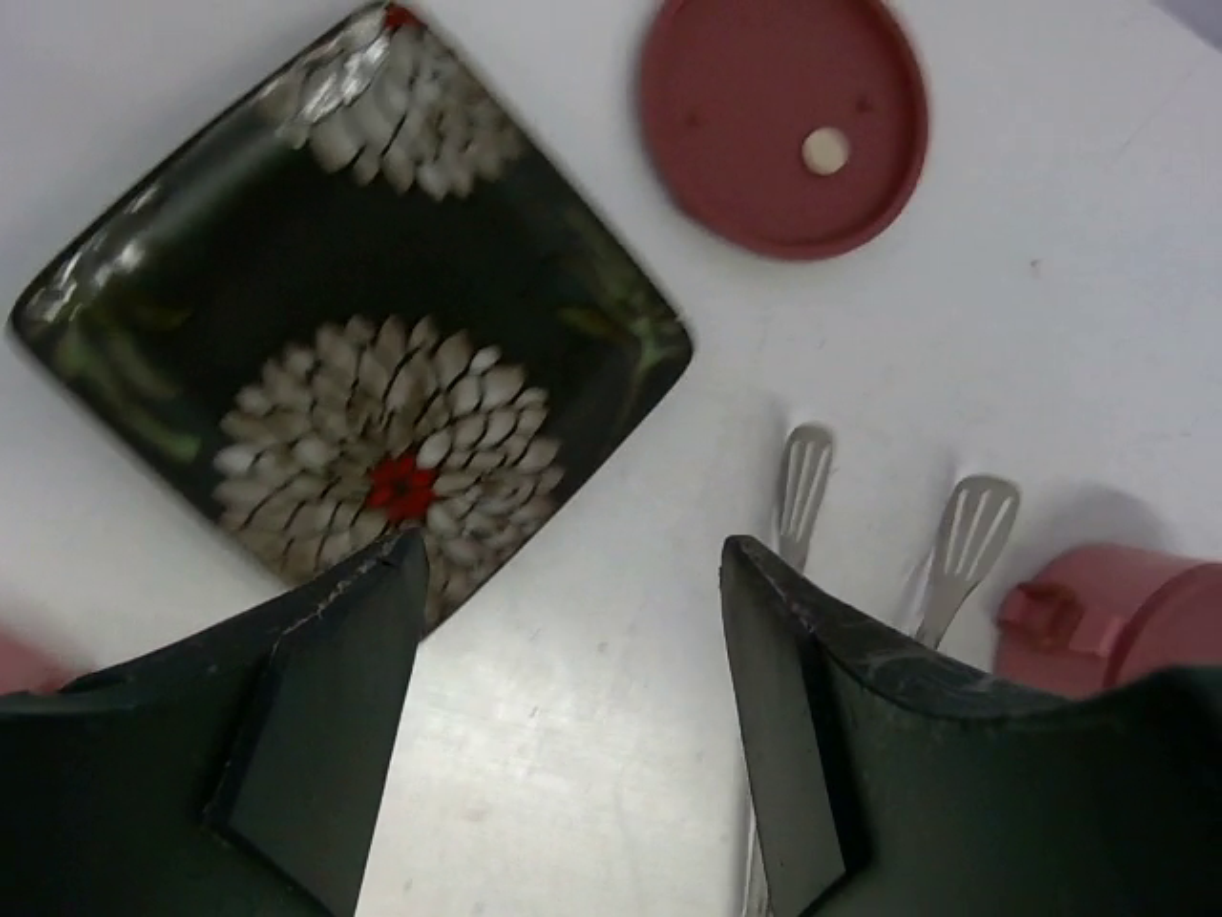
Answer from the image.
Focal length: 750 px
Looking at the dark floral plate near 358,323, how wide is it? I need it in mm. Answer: 194
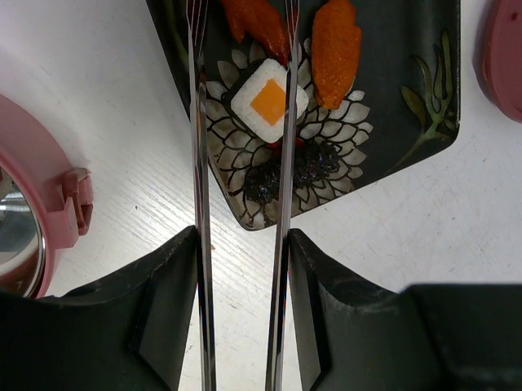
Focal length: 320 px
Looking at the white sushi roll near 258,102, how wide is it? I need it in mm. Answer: 31
